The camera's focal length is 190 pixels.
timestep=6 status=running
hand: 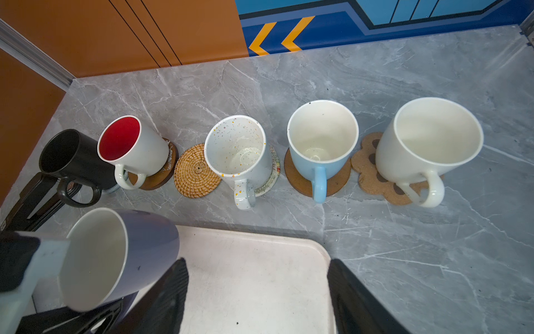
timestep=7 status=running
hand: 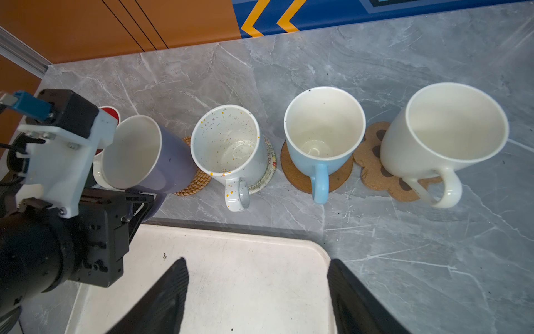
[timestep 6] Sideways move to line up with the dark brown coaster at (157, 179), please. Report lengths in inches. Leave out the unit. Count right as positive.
-7.9

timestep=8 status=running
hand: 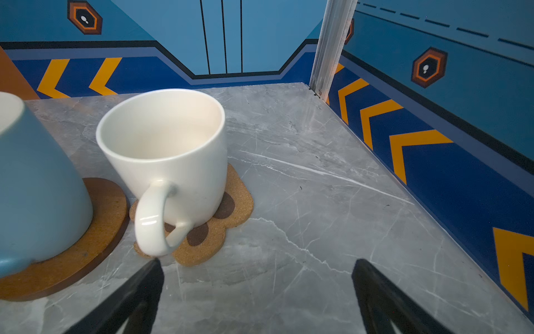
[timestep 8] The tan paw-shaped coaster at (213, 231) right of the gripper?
Nope

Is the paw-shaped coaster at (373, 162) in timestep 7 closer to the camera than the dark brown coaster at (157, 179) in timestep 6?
Yep

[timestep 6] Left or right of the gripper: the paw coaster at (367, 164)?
right

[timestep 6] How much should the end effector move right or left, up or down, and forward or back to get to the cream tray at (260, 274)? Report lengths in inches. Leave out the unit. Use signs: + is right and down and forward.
[0.1, 7.1, 4.6]

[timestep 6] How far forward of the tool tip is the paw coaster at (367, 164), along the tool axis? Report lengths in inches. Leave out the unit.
8.2

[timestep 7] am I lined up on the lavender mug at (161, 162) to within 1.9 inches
Nope

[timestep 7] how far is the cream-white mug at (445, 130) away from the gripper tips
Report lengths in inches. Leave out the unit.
10.7

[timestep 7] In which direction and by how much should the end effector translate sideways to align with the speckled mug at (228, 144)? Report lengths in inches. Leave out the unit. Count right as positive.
-2.0

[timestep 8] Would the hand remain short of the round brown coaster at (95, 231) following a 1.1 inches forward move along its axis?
Yep

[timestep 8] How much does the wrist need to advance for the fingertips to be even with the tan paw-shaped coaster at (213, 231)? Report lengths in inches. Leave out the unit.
3.0

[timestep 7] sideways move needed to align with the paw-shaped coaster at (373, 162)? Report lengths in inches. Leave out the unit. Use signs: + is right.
6.7

